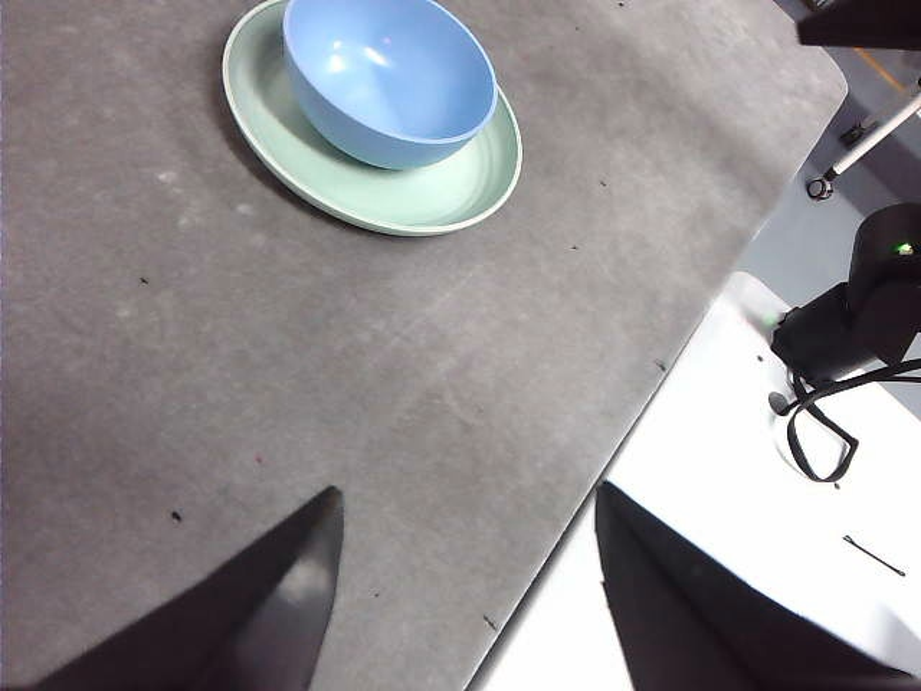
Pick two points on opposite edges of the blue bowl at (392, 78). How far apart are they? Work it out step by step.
Physical size ≈ 13.6 cm
Edges: (291, 84), (495, 84)
Size in the image = 495 − 291 = 204 px
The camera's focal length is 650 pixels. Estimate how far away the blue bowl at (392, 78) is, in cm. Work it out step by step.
Distance = focal length × physical size ÷ size in the image = 650 × 13.6 ÷ 204 = 43.3 cm
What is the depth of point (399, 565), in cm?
32.5
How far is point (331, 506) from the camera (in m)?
0.113
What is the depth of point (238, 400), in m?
0.327
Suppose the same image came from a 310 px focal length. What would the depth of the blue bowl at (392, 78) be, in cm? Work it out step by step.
Distance = focal length × physical size ÷ size in the image = 310 × 13.6 ÷ 204 = 20.7 cm
